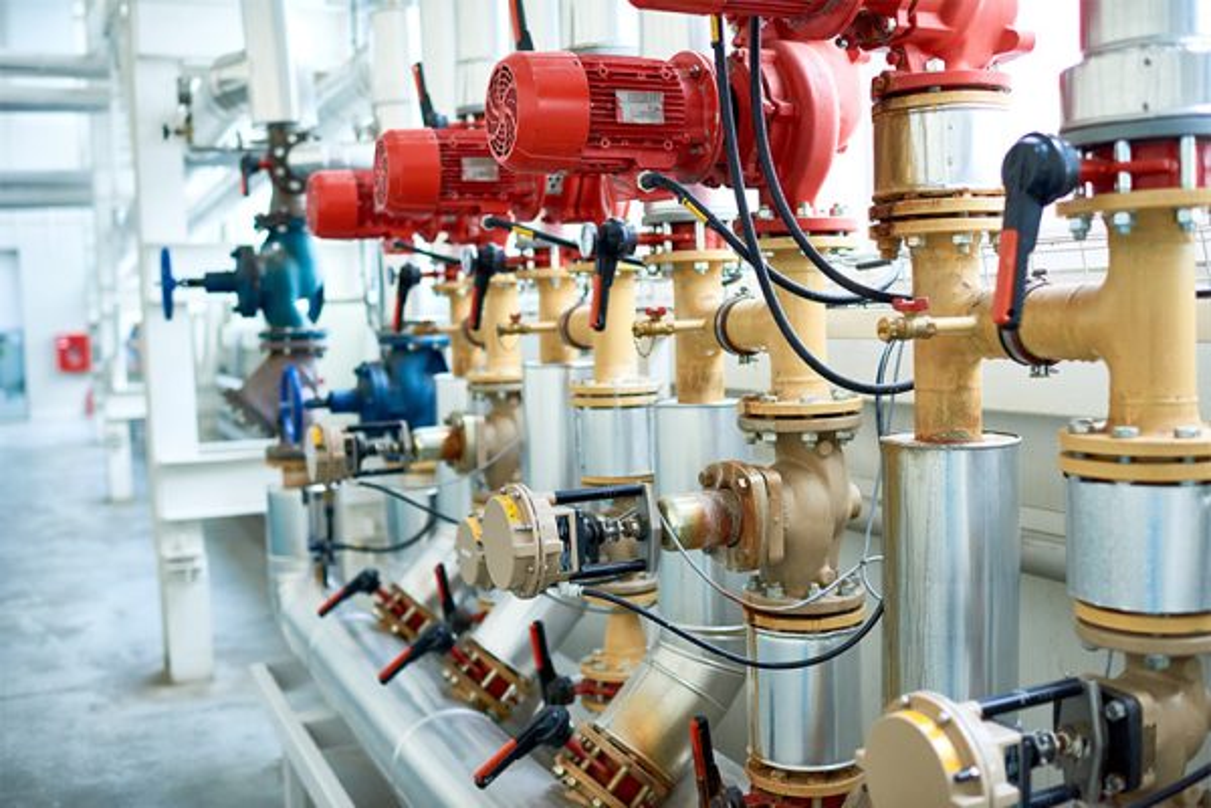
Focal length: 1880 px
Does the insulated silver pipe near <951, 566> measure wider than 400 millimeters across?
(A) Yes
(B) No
B

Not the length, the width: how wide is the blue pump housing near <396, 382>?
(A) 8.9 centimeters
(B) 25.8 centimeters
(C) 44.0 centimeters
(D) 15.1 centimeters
B

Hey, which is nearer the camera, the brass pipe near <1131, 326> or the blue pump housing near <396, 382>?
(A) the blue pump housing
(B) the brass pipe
B

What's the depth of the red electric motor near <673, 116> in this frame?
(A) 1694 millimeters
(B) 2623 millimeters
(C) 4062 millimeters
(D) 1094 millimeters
B

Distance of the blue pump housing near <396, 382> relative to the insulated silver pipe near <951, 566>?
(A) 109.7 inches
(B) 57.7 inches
A

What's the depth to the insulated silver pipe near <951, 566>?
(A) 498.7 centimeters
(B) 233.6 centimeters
B

